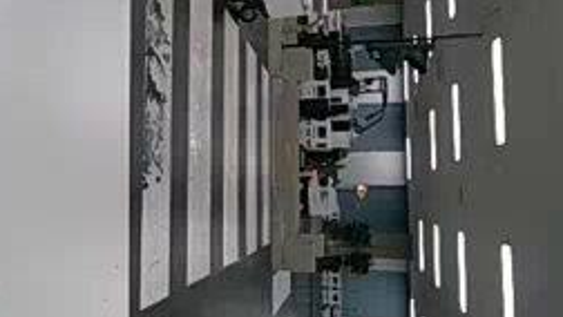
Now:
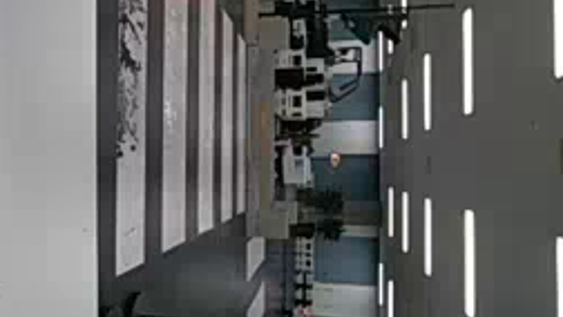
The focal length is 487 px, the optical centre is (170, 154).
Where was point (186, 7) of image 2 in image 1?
[211, 40]
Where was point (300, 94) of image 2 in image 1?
[325, 125]
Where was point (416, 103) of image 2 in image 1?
[445, 133]
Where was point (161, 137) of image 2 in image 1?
[186, 169]
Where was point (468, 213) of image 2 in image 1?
[505, 247]
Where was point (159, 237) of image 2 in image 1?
[184, 270]
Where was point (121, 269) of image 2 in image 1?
[146, 302]
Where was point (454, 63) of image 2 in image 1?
[484, 92]
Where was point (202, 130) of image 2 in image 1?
[226, 161]
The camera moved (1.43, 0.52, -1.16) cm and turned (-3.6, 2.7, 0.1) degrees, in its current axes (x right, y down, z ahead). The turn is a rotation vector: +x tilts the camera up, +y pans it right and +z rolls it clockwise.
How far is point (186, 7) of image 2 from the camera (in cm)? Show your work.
Match in image 1: (211, 40)
Lens distortion: small
With the camera's turn undone = (211, 40) rotated by (3.6, -2.7, -0.1) degrees = (188, 8)
Shift in x = 188 − 186 = 2 px, too small to triangulate
Depth ≈ 378.8 cm
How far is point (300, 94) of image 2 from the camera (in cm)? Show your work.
Match in image 1: (325, 125)
Lens distortion: small
With the camera's turn undone = (325, 125) rotated by (3.6, -2.7, -0.1) degrees = (301, 94)
Shift in x = 301 − 300 = 1 px, too small to triangulate
Depth ≈ 904.2 cm
